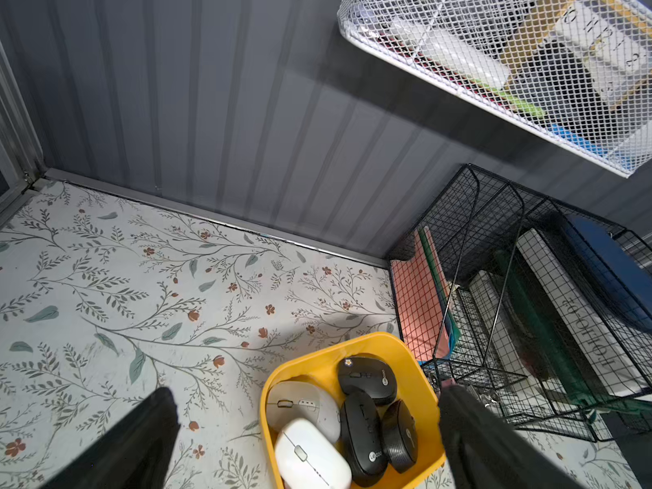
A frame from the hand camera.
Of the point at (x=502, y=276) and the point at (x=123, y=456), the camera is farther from the point at (x=502, y=276).
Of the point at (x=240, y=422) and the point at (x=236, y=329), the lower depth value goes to the point at (x=240, y=422).
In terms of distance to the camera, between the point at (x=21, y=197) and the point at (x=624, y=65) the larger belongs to the point at (x=21, y=197).
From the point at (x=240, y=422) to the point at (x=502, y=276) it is 22 in.
